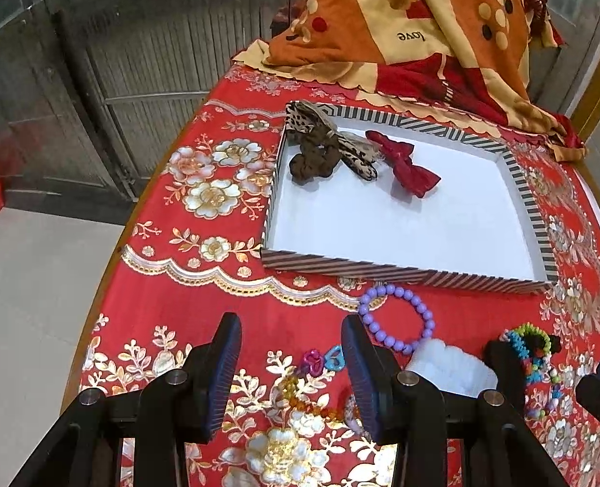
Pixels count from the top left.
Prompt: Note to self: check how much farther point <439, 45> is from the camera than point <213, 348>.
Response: 34.9 cm

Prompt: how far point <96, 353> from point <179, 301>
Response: 9.6 cm

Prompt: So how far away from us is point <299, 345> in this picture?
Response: 23.8 cm

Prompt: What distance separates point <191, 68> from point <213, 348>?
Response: 91.5 cm

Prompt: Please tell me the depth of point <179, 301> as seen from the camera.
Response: 25.2 cm

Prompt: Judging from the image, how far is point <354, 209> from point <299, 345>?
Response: 15.3 cm

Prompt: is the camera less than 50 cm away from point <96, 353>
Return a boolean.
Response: true

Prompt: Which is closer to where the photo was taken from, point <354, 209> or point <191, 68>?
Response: point <354, 209>

